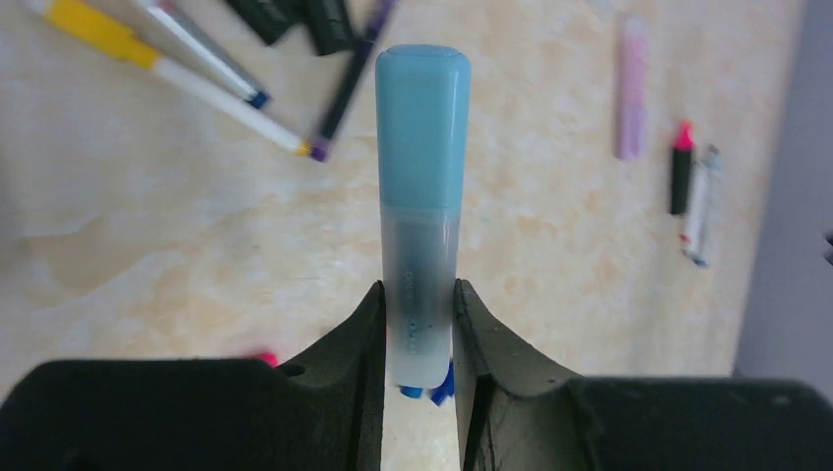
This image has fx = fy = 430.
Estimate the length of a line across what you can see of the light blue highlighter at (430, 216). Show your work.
True span ≈ 2.2 cm
Endpoints: (381, 216), (460, 216)
Apparent span = 460 - 381 = 79 px
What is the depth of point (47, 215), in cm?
16.8
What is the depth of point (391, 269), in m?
0.130
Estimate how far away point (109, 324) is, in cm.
18.6
